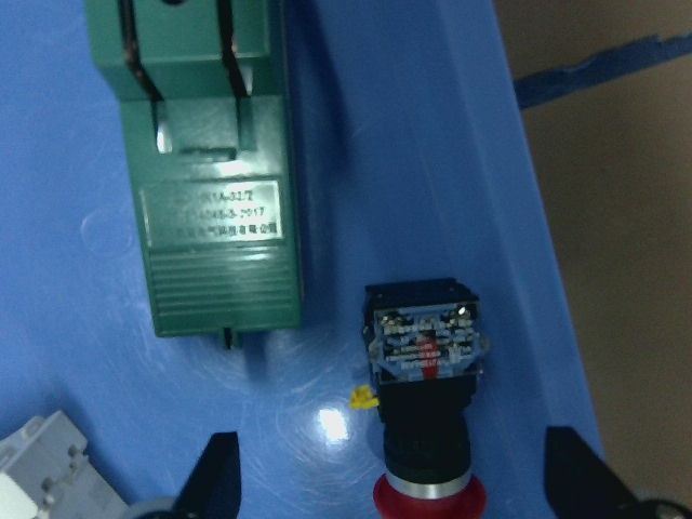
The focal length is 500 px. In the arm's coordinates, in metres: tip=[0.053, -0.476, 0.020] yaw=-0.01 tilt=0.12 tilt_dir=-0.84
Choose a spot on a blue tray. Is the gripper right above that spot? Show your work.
Blue tray: pixel (418, 188)
Going straight down, the gripper lands at: (385, 432)
Offset right in the picture ≈ 0.015 m
Offset up in the picture ≈ 0.078 m
Picture right, in the arm's axes = (cos(yaw), sin(yaw)) = (cos(-0.01), sin(-0.01)) = (1.000, -0.010)
Picture up, in the arm's axes = (-sin(yaw), cos(yaw)) = (0.010, 1.000)
Move = offset right × picture right + offset up × picture up = 0.015 × (1.000, -0.010) + 0.078 × (0.010, 1.000) = (0.016, 0.078) m
Target = tip + move = (0.053, -0.476) + (0.016, 0.078) = (0.069, -0.398) m
Distance to move = √(0.016² + 0.078²) = 0.080 m
Lined up (within 0.02 m)? 0.080 ≥ 0.02, so no
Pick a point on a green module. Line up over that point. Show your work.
Green module: pixel (193, 69)
Going straight down, the gripper lands at: (385, 432)
Offset right in the picture ≈ -0.048 m
Offset up in the picture ≈ 0.110 m
Picture right, in the arm's axes = (cos(yaw), sin(yaw)) = (cos(-0.01), sin(-0.01)) = (1.000, -0.010)
Picture up, in the arm's axes = (-sin(yaw), cos(yaw)) = (0.010, 1.000)
Move = offset right × picture right + offset up × picture up = -0.048 × (1.000, -0.010) + 0.110 × (0.010, 1.000) = (-0.047, 0.110) m
Target = tip + move = (0.053, -0.476) + (-0.047, 0.110) = (0.006, -0.366) m
Distance to move = √((-0.047)² + 0.110²) = 0.120 m
Already lined up (within 0.02 m)? 0.120 ≥ 0.02, so no
